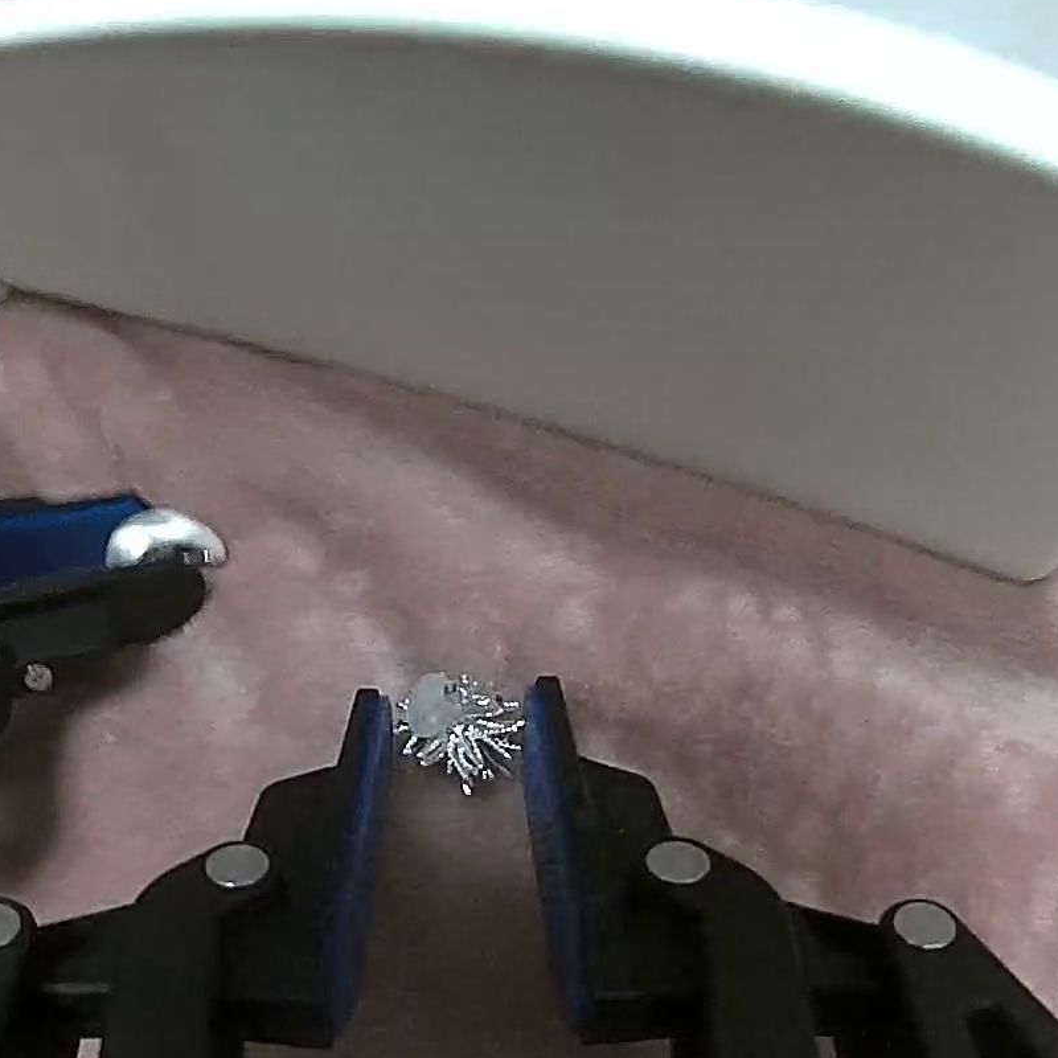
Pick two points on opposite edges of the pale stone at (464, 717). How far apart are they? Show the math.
Real size ~ 1.7 cm
Edge pixels: (432, 769), (486, 683)
Size in pixels = sqrt((486 - 432)**2 + (769 - 683)**2) = 102 px
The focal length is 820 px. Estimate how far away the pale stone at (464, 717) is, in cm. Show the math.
Distance from the camera = focal length * real size / size in pixels = 820 * 1.7 / 102 = 13.7 cm
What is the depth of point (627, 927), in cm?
7.3
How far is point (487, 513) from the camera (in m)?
0.152
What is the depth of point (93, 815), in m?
0.132
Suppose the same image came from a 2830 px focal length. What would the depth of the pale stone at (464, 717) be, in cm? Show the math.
Distance from the camera = focal length * real size / size in pixels = 2830 * 1.7 / 102 = 47.2 cm
